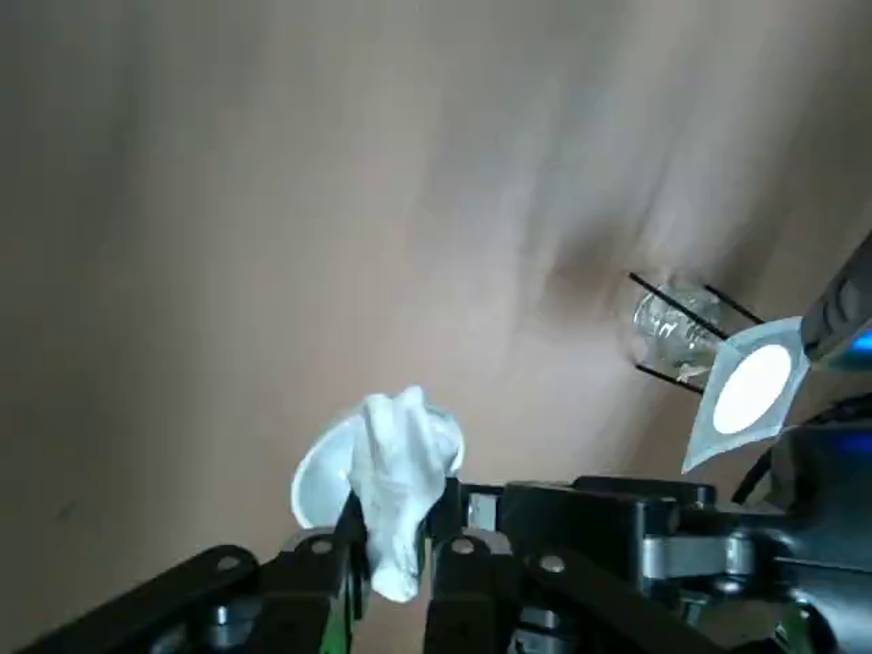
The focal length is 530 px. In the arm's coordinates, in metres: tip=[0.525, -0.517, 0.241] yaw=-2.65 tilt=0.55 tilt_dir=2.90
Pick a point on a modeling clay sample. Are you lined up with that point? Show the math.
Modeling clay sample: pixel (397, 480)
Spot straight below the gripper: (279, 259)
Error right in the image: about -0.007 m, after correcting for the viewing angle (in raw pixels, the point is right of the landing spot)
Error up in the image: about 0.023 m, after correcting for the viewing angle (in raw pixels, the point is below the landing spot)
Image right, in the arm's axes = (cos(yaw), sin(yaw)) = (cos(-2.65), sin(-2.65)) = (-0.882, -0.472)
Image up, in the arm's axes = (-sin(yaw), cos(yaw)) = (0.472, -0.882)
Move = error right * image right + error up * image up = -0.007 * (-0.882, -0.472) + 0.023 * (0.472, -0.882) = (0.017, -0.017) m
New position = tip + move = (0.525, -0.517) + (0.017, -0.017) = (0.542, -0.534) m
Distance to move = sqrt(0.017^2 + (-0.017)^2) = 0.024 m
Lined up (within 0.02 m)? 0.024 >= 0.02, so no
